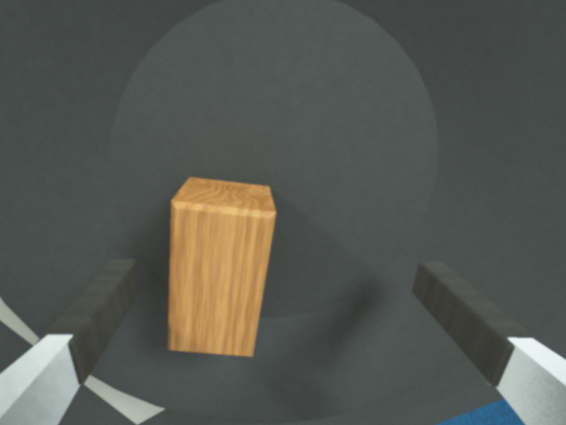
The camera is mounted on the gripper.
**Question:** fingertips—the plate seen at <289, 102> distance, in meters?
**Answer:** 0.060m.

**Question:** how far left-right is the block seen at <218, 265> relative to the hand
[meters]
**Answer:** Left 0.019m.

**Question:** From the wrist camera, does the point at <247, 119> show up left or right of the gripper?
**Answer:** Left.

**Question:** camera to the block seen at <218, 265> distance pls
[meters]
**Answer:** 0.086m.

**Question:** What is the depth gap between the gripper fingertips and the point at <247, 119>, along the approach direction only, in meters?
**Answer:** 0.013m.

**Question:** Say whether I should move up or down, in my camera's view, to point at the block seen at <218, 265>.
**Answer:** Up.

